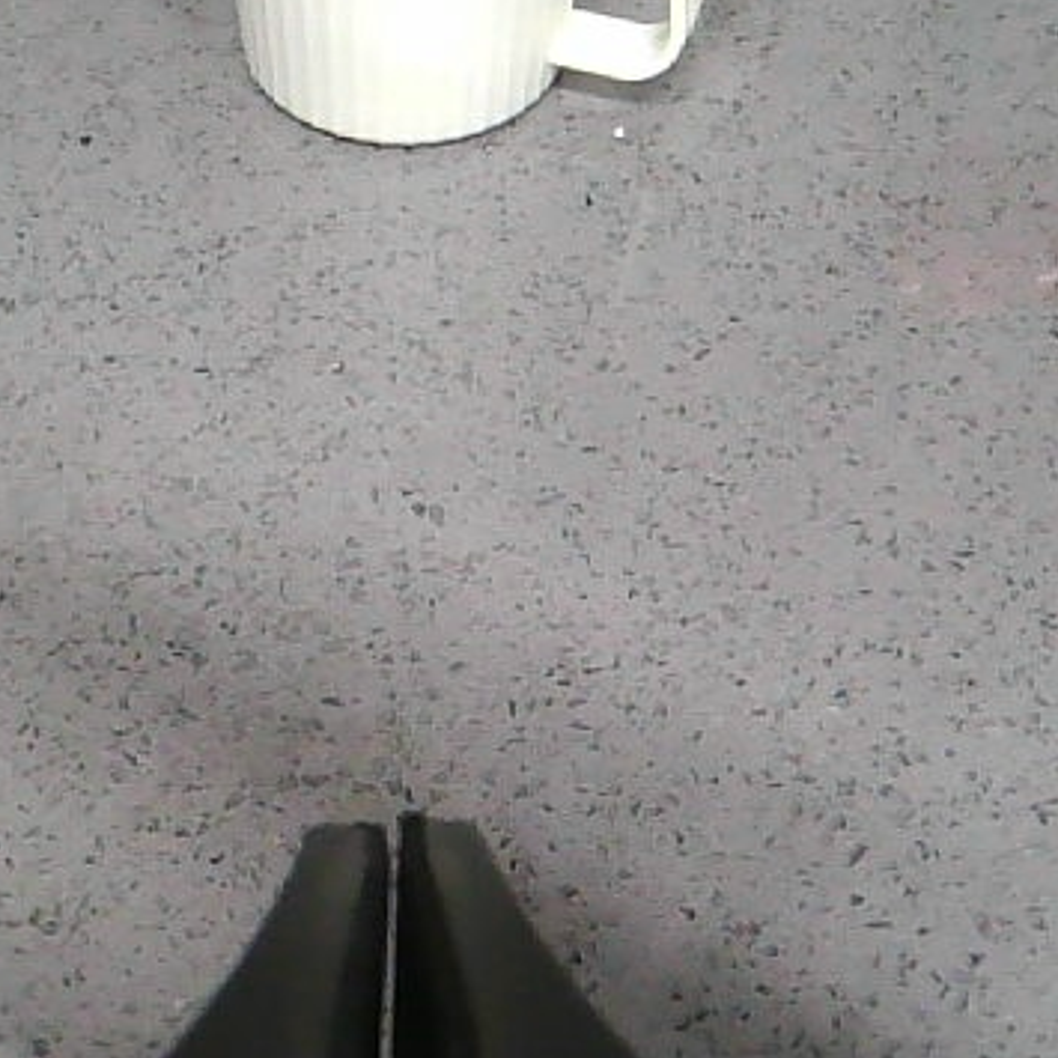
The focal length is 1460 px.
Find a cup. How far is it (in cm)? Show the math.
Location: (403, 19)
Edges: (239, 20), (692, 20)
Size in pixels = 692 - 239 = 453 px
Real size ≈ 9.8 cm
Depth = focal length * real size / size in pixels = 1460 * 9.8 / 453 = 31.6 cm
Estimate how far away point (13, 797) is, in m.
0.232
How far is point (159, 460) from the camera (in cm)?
27.3
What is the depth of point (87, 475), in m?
0.271
